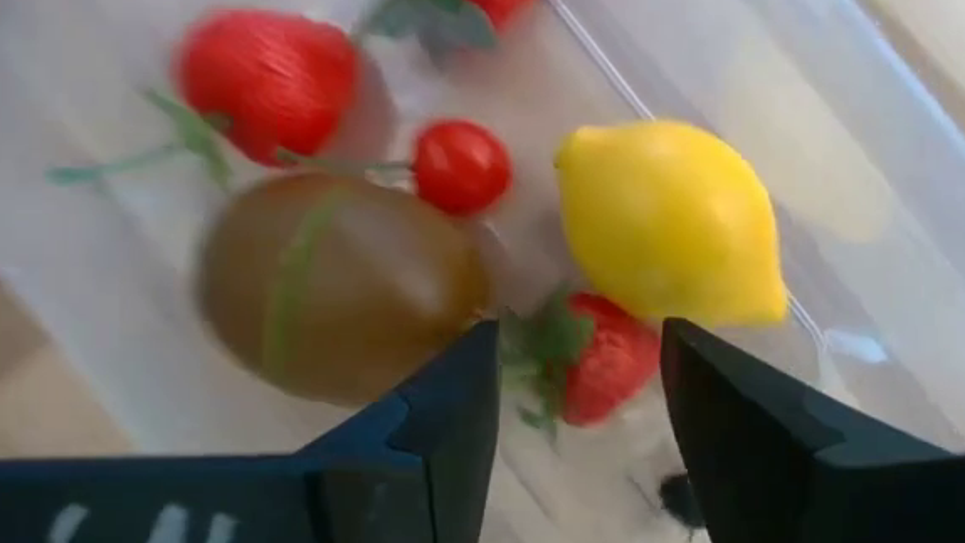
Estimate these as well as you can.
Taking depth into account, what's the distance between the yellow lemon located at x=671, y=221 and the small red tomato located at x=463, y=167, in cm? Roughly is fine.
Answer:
I get 5 cm.
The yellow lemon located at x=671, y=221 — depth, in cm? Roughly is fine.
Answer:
The yellow lemon located at x=671, y=221 sits about 11 cm away.
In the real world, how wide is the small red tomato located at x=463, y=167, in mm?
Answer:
About 24 mm.
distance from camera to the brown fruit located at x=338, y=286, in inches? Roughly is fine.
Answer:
Close to 4 in.
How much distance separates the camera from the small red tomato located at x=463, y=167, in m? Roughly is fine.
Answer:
Around 0.13 m.
